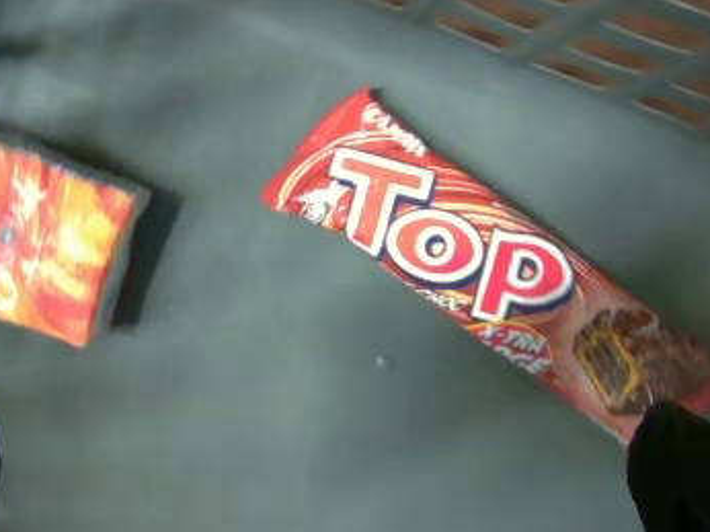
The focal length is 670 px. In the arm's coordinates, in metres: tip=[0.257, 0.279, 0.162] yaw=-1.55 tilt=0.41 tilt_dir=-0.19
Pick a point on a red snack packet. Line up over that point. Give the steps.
Red snack packet: at (366, 181)
Going straight down, the gripper lands at: (268, 275)
Error right in the image: about 0.032 m
Error up in the image: about 0.034 m
Image right, in the arm's axes = (cos(yaw), sin(yaw)) = (cos(-1.55), sin(-1.55)) = (0.021, -1.000)
Image up, in the arm's axes = (-sin(yaw), cos(yaw)) = (1.000, 0.021)
Move = error right * image right + error up * image up = 0.032 * (0.021, -1.000) + 0.034 * (1.000, 0.021) = (0.035, -0.031) m
Target = tip + move = (0.257, 0.279) + (0.035, -0.031) = (0.292, 0.248) m
Length of the move = sqrt(0.035^2 + (-0.031)^2) = 0.047 m
Lined up before the move (within 0.02 m)? 0.047 >= 0.02, so no
